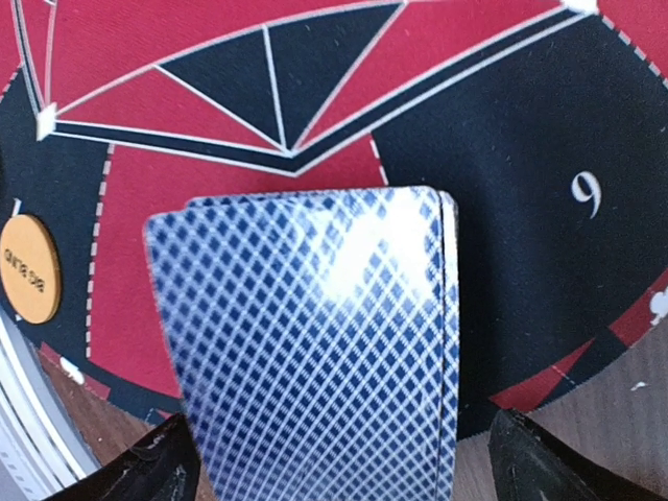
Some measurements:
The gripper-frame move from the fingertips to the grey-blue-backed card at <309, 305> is 0.007 m to the left, 0.050 m up and 0.006 m back.
